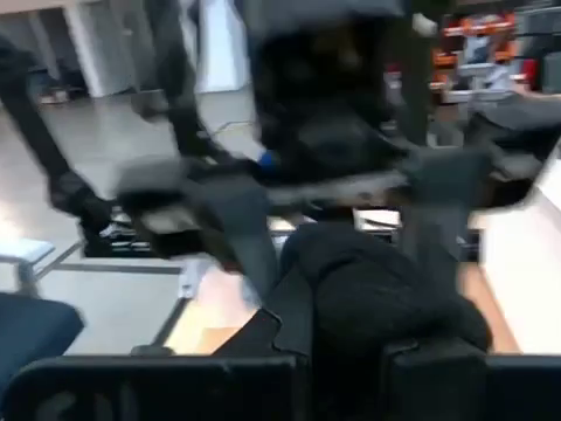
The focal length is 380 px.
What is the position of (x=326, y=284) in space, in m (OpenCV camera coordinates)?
(0.011, 0.017, 0.089)

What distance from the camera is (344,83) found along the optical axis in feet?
0.502

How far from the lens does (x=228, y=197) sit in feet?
0.466

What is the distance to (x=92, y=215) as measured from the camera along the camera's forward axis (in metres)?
0.728

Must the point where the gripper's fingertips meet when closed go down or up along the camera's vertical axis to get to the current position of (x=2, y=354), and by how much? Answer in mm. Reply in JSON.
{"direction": "down", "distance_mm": 355}

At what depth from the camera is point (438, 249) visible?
131 millimetres

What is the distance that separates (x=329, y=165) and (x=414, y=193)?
3.7 cm

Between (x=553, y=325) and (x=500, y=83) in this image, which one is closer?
(x=553, y=325)

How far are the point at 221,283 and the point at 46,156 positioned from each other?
1.214 ft

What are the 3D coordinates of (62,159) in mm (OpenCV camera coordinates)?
(-383, -89, 664)

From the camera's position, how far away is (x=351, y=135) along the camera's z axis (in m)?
0.155

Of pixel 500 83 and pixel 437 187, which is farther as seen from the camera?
pixel 500 83

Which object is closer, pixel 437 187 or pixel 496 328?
pixel 437 187

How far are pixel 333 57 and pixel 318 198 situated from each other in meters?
0.056

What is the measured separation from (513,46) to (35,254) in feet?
7.367

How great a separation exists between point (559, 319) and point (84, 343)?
1.983m

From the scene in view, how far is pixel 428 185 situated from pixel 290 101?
0.064m

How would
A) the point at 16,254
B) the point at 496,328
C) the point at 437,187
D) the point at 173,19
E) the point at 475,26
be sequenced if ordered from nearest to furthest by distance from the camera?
1. the point at 437,187
2. the point at 496,328
3. the point at 173,19
4. the point at 16,254
5. the point at 475,26

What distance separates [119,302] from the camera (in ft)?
6.850

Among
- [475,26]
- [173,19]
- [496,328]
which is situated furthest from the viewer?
[475,26]

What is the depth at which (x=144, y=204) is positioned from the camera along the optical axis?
15.6cm

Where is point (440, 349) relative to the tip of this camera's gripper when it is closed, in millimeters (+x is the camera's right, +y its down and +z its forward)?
(14, 2, -51)

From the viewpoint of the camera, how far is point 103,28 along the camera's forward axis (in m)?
5.145

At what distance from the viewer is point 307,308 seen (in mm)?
75

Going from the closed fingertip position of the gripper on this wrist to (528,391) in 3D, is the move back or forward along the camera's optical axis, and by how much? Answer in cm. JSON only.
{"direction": "back", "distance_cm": 7.5}

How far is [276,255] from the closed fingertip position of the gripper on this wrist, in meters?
0.033

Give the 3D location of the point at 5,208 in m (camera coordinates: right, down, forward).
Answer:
(-2.411, -0.015, 3.297)
